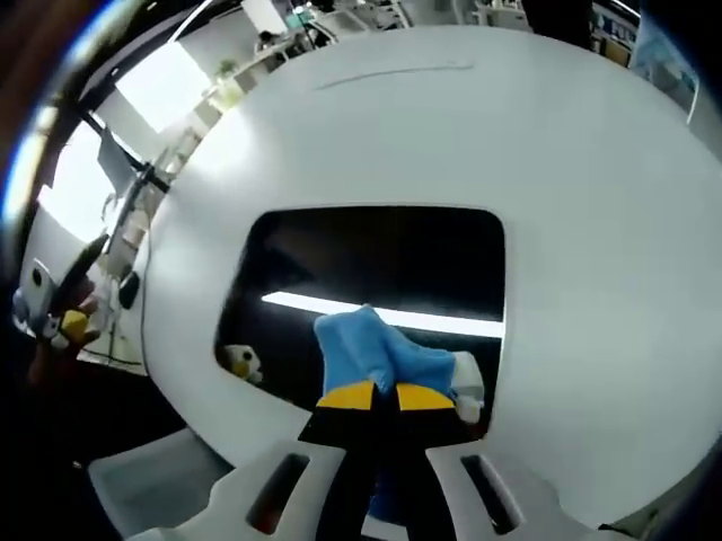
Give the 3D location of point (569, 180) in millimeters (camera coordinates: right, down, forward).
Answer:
(173, -85, 146)

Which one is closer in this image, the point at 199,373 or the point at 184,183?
the point at 199,373

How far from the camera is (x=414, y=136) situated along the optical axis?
21.2 centimetres

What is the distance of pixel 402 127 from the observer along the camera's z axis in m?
0.224

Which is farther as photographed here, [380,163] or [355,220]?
[380,163]

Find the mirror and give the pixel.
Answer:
[373,303]

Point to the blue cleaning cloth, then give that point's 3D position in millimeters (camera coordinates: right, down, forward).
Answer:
[377, 355], at (2, 40, 116)

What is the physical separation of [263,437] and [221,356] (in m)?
0.083

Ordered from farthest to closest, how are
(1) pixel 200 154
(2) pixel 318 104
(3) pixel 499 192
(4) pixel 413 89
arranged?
(1) pixel 200 154 > (2) pixel 318 104 > (4) pixel 413 89 > (3) pixel 499 192

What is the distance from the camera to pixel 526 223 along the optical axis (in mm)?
146

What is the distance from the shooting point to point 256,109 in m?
0.433

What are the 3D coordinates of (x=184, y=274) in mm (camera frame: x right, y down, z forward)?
(-262, -2, 253)

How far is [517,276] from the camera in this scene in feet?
0.446

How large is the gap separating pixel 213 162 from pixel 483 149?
0.491 metres

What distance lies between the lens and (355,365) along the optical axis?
118mm

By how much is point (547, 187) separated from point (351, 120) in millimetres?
243

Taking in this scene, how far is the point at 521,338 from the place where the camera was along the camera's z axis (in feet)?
0.401

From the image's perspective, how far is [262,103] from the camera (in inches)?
17.55

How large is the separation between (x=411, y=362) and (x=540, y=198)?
0.523 ft
